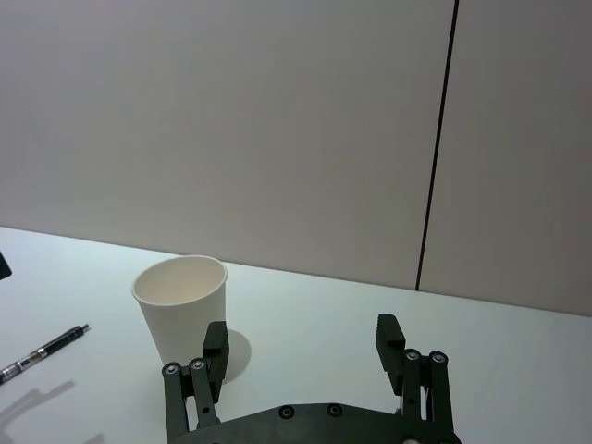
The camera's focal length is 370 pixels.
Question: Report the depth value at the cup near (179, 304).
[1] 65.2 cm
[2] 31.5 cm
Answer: 2

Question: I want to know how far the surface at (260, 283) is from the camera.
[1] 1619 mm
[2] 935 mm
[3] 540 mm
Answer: 3

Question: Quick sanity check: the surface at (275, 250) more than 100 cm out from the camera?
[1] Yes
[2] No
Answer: 2

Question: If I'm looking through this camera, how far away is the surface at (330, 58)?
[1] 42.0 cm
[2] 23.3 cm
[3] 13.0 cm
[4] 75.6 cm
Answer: 1

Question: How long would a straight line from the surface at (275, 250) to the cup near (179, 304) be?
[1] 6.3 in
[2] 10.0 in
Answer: 2

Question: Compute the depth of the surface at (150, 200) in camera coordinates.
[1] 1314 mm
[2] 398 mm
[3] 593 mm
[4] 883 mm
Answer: 3

